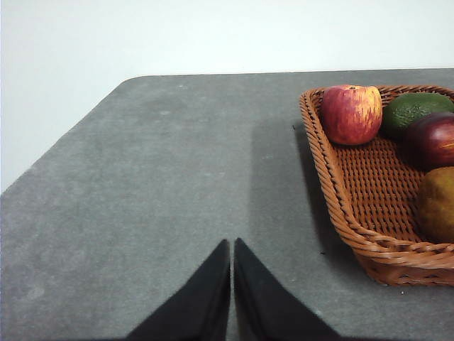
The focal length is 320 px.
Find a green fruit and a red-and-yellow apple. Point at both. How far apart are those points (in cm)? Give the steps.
Green fruit: at (407, 108), depth ≈ 37.2 cm
Red-and-yellow apple: at (350, 106), depth ≈ 35.8 cm
Difference across the image ≈ 7.0 cm
Depth difference = 37.2 − 35.8 = 1.4 cm
Straight-line distance = √(difference across the image² + depth difference²) = √(7.0² + 1.4²) = 7.1 cm
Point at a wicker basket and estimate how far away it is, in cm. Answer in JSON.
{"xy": [369, 185], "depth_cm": 32.8}
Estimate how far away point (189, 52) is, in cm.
68.7
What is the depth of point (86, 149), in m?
0.436
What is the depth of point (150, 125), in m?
0.498
